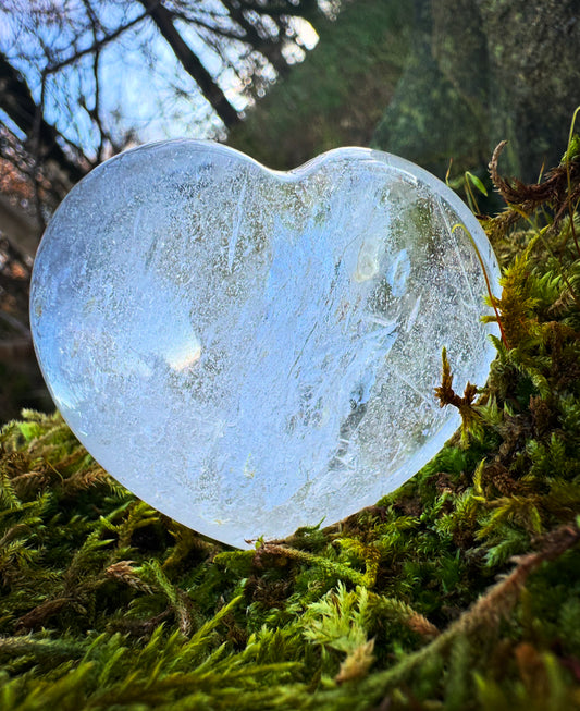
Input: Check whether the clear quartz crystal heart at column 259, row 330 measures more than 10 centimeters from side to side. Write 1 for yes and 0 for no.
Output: 0
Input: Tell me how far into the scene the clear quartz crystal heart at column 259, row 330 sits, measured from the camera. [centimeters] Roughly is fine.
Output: Along the camera's viewing axis, the clear quartz crystal heart at column 259, row 330 is 9 centimeters out.
